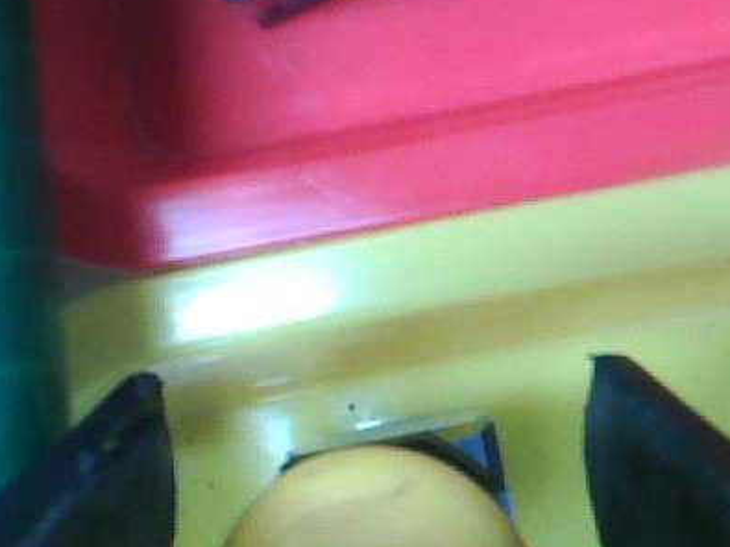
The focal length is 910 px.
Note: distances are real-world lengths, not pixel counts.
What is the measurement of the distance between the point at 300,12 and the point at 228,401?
80mm

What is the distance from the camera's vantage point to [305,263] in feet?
0.499

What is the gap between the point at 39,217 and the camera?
0.128m

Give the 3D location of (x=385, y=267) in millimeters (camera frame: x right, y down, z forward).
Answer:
(3, -1, 151)

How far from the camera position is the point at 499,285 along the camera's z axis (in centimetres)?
15.1

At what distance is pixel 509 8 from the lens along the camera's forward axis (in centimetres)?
18.3

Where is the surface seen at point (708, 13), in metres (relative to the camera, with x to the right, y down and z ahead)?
(0.069, -0.052, 0.180)

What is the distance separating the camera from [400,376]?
0.587ft

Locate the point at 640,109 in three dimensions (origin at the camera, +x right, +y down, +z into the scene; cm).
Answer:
(4.7, -2.8, 15.2)

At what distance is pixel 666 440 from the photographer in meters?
0.092

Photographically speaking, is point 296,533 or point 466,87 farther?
point 466,87

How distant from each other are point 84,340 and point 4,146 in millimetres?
41

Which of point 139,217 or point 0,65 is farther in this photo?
point 139,217

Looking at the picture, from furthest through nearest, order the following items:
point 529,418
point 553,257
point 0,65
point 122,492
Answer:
point 529,418
point 553,257
point 0,65
point 122,492

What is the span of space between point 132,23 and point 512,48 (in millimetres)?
80

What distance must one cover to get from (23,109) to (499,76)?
9.5cm

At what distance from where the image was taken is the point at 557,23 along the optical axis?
0.182 m

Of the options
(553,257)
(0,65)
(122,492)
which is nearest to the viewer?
(122,492)

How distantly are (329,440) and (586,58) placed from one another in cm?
9.1

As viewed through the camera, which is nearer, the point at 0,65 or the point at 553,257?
the point at 0,65

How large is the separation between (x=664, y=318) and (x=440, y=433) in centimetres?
5.3

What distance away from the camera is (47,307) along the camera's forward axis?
5.03 inches

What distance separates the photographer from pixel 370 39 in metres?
0.185
